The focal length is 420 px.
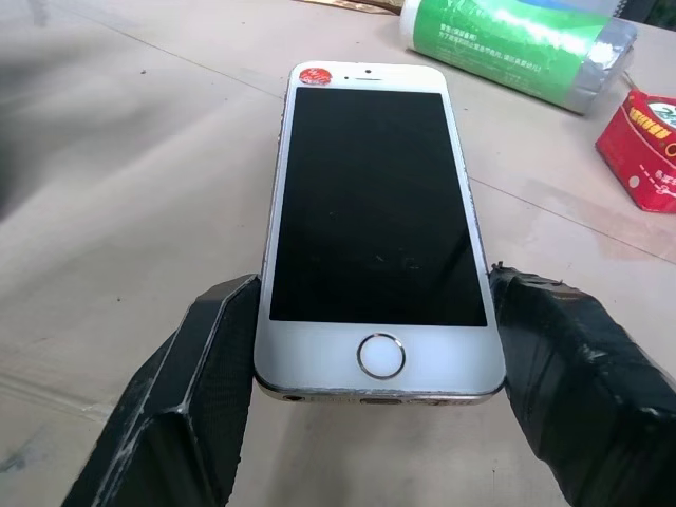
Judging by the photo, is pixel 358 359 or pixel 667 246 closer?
pixel 358 359

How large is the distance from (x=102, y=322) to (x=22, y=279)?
1.50 inches

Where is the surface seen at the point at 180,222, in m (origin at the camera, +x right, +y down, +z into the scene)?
(-0.062, -0.013, 0.169)

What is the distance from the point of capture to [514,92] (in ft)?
0.869

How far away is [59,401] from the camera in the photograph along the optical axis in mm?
117

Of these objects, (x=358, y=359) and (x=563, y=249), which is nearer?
(x=358, y=359)

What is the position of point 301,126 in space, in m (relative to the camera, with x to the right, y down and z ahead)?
(-0.010, -0.041, 0.133)

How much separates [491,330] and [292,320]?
45 millimetres

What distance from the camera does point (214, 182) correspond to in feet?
0.619

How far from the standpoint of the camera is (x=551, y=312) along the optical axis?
2.86 inches

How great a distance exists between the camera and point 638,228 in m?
0.188

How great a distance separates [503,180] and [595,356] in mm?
160

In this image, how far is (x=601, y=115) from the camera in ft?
0.831

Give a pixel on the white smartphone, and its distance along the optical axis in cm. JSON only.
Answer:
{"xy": [375, 217], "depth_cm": 11.2}

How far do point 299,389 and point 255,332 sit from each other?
0.052 feet

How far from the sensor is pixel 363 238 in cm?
10.7

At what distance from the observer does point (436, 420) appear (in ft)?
0.398
